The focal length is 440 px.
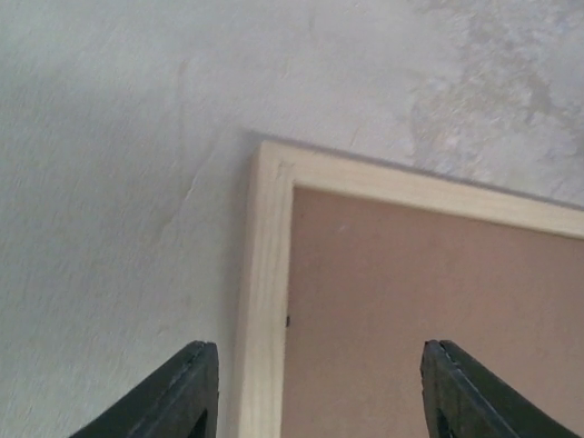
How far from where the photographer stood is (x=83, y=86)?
0.570 ft

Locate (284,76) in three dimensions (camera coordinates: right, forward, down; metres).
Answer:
(-0.004, 0.209, -0.069)

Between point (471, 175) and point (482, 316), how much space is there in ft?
0.257

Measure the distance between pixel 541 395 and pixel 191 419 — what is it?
0.202 metres

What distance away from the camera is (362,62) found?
23.0cm

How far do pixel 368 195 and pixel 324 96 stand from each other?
0.182 ft

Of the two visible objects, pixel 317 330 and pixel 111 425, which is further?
pixel 317 330

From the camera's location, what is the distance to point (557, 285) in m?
0.239

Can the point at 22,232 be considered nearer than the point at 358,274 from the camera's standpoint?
Yes

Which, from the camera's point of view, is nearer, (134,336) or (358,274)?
(134,336)

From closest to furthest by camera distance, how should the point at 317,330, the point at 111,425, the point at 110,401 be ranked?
the point at 111,425 < the point at 110,401 < the point at 317,330

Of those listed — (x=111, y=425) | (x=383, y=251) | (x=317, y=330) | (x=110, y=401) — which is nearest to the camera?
(x=111, y=425)

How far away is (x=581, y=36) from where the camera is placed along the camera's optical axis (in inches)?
12.71

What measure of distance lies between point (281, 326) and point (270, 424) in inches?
1.36

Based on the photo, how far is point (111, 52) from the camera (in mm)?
181

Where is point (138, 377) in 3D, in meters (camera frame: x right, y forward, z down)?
(-0.054, 0.155, 0.056)

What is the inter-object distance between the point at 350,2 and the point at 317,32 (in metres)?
0.034

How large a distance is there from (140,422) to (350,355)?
13.0 centimetres

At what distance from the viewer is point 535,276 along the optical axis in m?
0.234

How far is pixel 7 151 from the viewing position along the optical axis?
0.519 feet

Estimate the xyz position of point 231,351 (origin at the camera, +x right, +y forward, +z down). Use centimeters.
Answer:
(-2.3, 16.9, 5.1)

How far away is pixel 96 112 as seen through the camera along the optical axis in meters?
0.173

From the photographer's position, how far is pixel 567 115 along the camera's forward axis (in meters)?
0.289
